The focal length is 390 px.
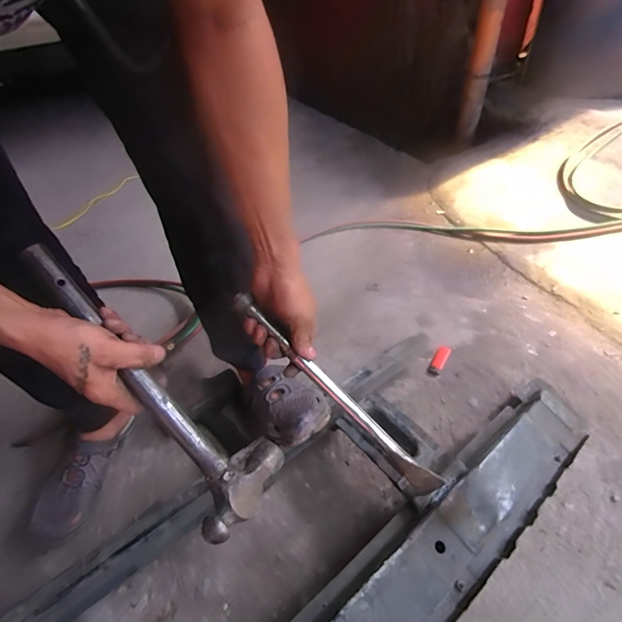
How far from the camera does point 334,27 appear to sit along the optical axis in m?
2.021

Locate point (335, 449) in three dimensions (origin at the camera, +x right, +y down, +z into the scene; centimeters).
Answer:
(4.4, 24.9, 69.7)

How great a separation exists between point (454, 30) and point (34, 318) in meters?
1.861

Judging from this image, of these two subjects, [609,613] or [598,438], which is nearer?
[609,613]

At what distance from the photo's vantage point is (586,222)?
41.30 inches

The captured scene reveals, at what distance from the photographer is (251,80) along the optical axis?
13.79 inches

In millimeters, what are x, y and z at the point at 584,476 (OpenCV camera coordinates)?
(444, 269, 628)

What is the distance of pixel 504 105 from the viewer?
1.479 meters

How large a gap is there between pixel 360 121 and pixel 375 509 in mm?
2140

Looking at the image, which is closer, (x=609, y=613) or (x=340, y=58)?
(x=609, y=613)

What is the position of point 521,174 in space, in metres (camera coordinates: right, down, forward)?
(0.680, -0.440, 1.251)

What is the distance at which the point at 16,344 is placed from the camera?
1.126ft

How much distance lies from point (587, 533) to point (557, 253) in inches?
26.85

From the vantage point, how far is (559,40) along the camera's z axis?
1395mm

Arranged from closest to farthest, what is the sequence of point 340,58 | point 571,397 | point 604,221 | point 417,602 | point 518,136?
point 417,602 < point 571,397 < point 604,221 < point 518,136 < point 340,58

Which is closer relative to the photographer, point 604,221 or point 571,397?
point 571,397

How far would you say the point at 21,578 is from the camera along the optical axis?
1.916 feet

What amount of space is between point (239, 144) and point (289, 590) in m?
0.582

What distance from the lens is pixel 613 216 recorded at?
102.1 centimetres

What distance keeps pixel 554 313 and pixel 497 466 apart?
1.654 feet

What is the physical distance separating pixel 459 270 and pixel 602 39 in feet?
3.320

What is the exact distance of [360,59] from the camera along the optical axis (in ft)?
6.654

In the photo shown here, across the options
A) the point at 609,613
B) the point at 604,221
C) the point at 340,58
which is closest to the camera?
the point at 609,613
